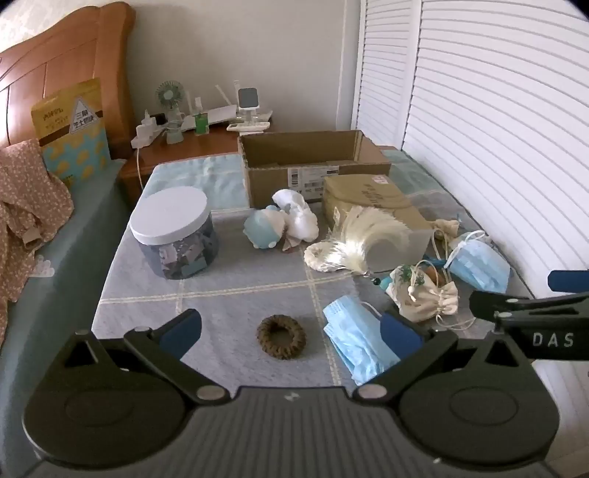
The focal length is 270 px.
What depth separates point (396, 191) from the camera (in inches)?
13.30

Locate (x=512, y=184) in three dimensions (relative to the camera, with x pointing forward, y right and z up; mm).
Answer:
(313, 340, 96)

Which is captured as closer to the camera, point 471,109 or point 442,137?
point 471,109

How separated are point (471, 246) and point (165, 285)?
373 mm

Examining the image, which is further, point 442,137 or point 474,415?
point 442,137

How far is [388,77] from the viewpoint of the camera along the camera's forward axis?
683 millimetres

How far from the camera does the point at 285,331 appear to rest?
255 mm

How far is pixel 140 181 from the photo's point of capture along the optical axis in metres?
0.67

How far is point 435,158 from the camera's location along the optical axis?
51.0cm

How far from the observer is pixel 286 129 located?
1.06 metres

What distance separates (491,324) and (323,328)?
199 mm

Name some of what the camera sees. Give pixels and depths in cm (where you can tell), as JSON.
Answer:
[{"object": "blue-white plush", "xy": [263, 230], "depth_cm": 31.8}, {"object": "brown braided ring", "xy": [282, 336]}, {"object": "cream drawstring pouch", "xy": [423, 294], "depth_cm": 25.6}, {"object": "nightstand", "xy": [191, 147], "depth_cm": 74.5}, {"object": "open cardboard box", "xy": [313, 166]}, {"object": "wooden headboard", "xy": [55, 74]}]

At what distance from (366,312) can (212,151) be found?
0.65 meters

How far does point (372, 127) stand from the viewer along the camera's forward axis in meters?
0.86

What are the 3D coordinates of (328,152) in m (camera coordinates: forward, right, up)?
(0.500, 0.069, 0.180)

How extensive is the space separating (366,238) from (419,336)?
7.11 inches

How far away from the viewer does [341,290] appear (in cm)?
29.6

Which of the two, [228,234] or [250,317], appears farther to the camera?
[228,234]
